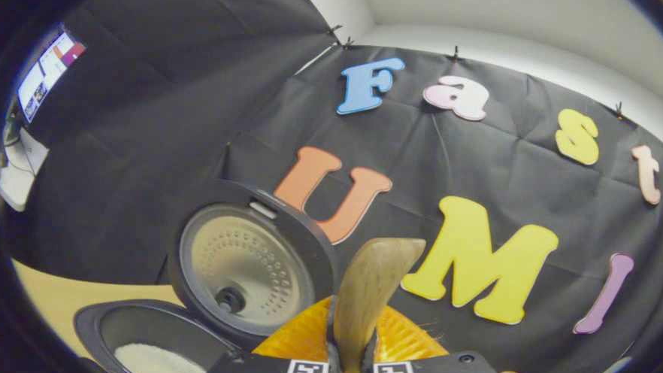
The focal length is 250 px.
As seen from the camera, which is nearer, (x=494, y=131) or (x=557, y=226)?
(x=557, y=226)

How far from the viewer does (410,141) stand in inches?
28.45

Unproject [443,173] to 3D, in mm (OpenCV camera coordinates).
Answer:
(306, -46, 629)

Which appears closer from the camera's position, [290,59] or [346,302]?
[346,302]

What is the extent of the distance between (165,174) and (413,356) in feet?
3.072

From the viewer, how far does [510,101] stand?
0.668m

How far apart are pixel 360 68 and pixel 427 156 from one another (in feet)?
2.079

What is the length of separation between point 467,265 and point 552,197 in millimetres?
337

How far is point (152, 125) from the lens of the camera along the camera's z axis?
69.4 centimetres

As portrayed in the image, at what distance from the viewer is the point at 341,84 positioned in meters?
0.981

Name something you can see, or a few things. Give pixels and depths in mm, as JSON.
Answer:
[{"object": "wooden spoon", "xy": [367, 289], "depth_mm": 83}]

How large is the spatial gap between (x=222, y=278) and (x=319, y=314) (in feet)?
0.653

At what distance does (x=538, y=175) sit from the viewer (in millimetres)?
517

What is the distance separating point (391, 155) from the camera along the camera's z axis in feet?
2.361

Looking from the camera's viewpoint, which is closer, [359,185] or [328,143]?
[359,185]

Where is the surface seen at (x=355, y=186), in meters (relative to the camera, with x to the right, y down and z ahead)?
(0.067, -0.003, 0.697)

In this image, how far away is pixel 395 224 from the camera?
1.975 feet

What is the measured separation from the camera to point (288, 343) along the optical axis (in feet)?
0.262
